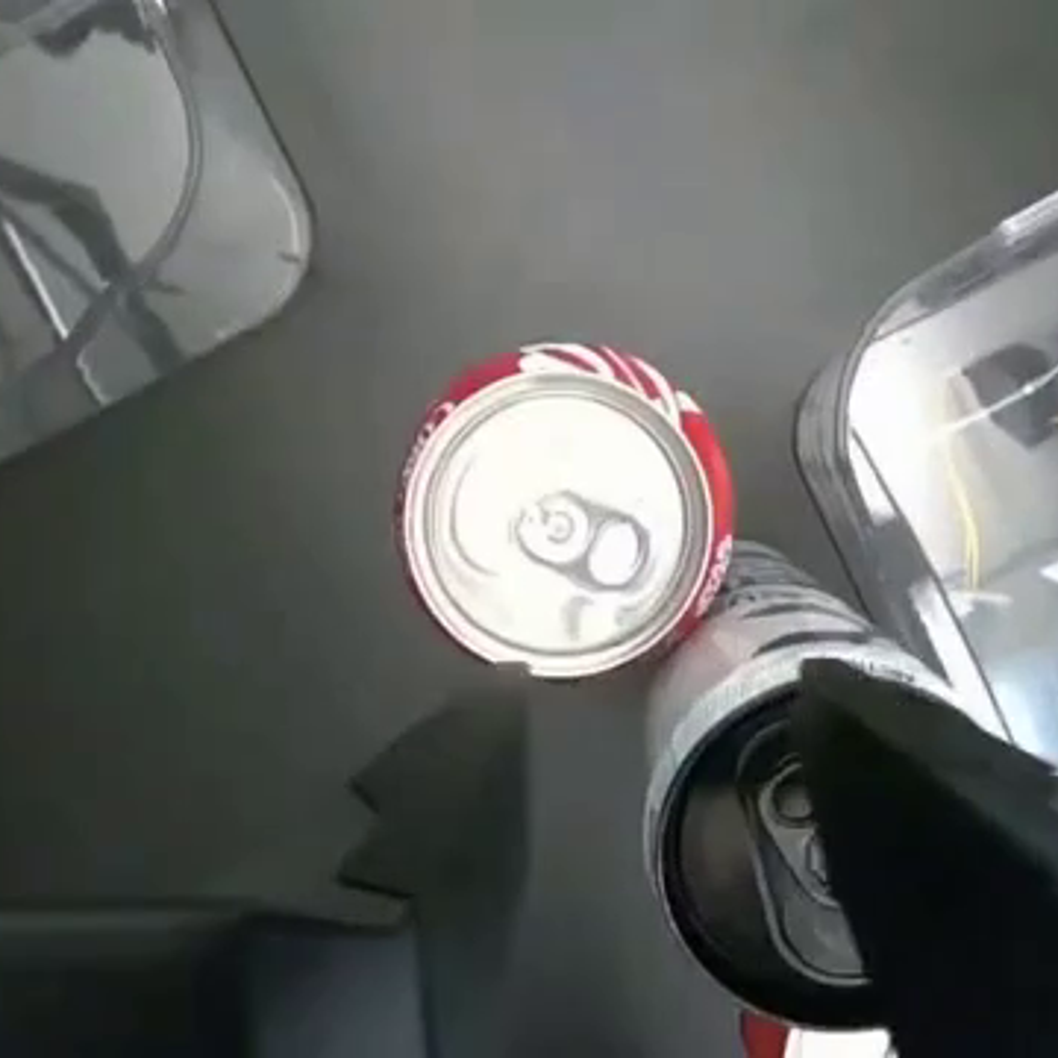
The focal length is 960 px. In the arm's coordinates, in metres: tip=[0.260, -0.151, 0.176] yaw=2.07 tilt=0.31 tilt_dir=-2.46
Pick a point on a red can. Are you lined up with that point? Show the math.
Red can: pixel (568, 545)
Where the gripper would land: (649, 619)
Offset right in the picture ≈ -0.015 m
Offset up in the picture ≈ 0.013 m
Picture right, in the arm's axes = (cos(yaw), sin(yaw)) = (cos(2.07), sin(2.07)) = (-0.479, 0.878)
Picture up, in the arm's axes = (-sin(yaw), cos(yaw)) = (-0.878, -0.479)
Move = offset right × picture right + offset up × picture up = -0.015 × (-0.479, 0.878) + 0.013 × (-0.878, -0.479) = (-0.004, -0.019) m
New position = tip + move = (0.260, -0.151) + (-0.004, -0.019) = (0.256, -0.170) m
Length of the move = √((-0.004)² + (-0.019)²) = 0.019 m
Lined up (within 0.02 m)? 0.019 < 0.02, so yes
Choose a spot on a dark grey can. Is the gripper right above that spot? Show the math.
Dark grey can: pixel (730, 824)
Where the gripper would land: (649, 619)
Offset right in the picture ≈ 0.011 m
Offset up in the picture ≈ -0.025 m
Picture right, in the arm's axes = (cos(yaw), sin(yaw)) = (cos(2.07), sin(2.07)) = (-0.479, 0.878)
Picture up, in the arm's axes = (-sin(yaw), cos(yaw)) = (-0.878, -0.479)
Move = offset right × picture right + offset up × picture up = 0.011 × (-0.479, 0.878) + (-0.025) × (-0.878, -0.479) = (0.017, 0.022) m
New position = tip + move = (0.260, -0.151) + (0.017, 0.022) = (0.277, -0.129) m
Length of the move = √(0.017² + 0.022²) = 0.028 m
Lined up (within 0.02 m)? 0.028 ≥ 0.02, so no
